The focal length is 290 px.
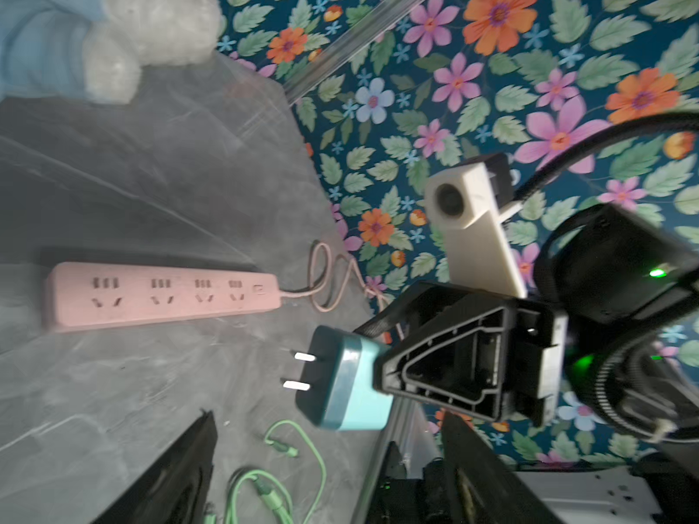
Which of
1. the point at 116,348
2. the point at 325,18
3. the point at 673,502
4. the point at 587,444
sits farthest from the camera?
the point at 587,444

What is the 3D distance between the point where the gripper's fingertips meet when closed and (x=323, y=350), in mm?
37

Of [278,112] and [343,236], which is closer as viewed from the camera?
[278,112]

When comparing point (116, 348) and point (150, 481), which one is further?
point (116, 348)

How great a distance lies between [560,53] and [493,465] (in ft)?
2.301

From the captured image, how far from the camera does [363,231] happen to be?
0.737 meters

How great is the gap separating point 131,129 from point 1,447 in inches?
10.90

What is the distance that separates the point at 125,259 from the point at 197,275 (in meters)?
0.062

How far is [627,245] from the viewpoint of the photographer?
0.578 feet

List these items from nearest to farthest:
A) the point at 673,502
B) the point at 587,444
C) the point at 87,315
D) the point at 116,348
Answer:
1. the point at 87,315
2. the point at 116,348
3. the point at 673,502
4. the point at 587,444

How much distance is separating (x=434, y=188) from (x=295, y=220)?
400 mm

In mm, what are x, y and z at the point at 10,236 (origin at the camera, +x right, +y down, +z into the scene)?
(-239, -17, 193)

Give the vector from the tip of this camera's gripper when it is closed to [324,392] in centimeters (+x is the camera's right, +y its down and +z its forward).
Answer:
(-0.6, 0.1, 2.9)

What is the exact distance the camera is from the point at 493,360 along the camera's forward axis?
0.514 ft

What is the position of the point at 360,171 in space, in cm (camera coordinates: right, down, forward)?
(2.3, -20.4, 71.0)

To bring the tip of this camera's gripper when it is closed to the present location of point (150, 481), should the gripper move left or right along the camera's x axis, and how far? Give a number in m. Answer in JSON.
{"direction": "left", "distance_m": 0.040}

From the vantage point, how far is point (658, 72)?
50.9 centimetres

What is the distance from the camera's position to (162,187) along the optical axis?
1.032ft

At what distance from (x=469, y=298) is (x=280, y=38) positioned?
612 mm

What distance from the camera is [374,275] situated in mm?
754

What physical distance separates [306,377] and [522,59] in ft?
2.229

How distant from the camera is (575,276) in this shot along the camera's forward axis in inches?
7.70

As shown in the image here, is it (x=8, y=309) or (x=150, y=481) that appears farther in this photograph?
(x=8, y=309)

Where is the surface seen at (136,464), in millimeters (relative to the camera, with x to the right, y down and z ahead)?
(-167, 149, 219)

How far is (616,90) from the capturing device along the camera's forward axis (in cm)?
53.0

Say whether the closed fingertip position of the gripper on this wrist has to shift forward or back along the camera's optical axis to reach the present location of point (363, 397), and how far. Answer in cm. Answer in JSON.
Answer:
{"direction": "forward", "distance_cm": 3.6}

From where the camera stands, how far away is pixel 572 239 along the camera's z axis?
200 millimetres
